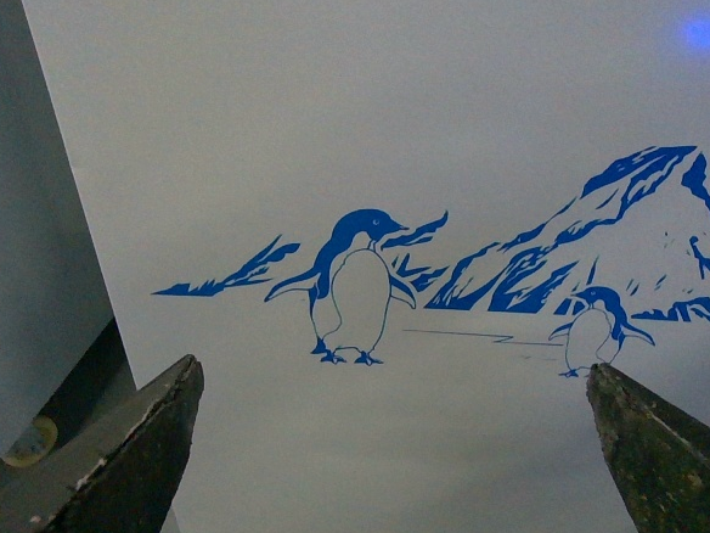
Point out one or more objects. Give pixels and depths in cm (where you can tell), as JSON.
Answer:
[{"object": "fridge", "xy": [387, 121], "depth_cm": 27.3}, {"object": "grey panel", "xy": [12, 218]}]

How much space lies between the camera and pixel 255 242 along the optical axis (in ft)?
1.046

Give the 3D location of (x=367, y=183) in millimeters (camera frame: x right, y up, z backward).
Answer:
(8, 50, -291)

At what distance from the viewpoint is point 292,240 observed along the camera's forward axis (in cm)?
31.5

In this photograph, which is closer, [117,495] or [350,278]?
[117,495]

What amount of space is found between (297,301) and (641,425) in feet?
0.892

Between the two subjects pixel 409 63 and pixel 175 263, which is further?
pixel 175 263

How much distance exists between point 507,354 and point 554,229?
0.334ft

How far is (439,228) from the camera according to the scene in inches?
11.90

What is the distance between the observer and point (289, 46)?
0.846ft

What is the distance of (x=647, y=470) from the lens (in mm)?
82

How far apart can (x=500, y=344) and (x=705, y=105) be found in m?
0.186

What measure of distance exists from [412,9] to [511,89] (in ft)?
0.218

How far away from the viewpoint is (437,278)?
322 mm

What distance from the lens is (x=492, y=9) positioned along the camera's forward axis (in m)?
0.243

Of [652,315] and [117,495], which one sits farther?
[652,315]

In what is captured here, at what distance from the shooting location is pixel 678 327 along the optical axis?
12.85 inches

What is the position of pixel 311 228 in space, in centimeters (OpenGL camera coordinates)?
(-2.7, 2.4, -30.9)
